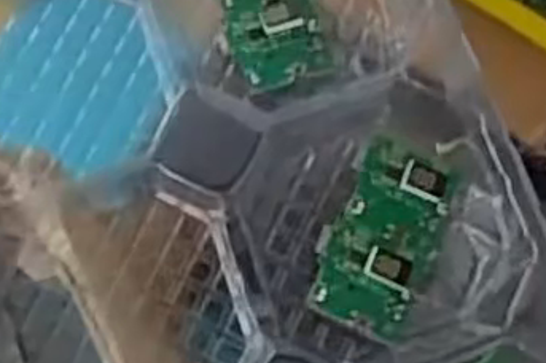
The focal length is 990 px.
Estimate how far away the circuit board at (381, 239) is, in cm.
30.3
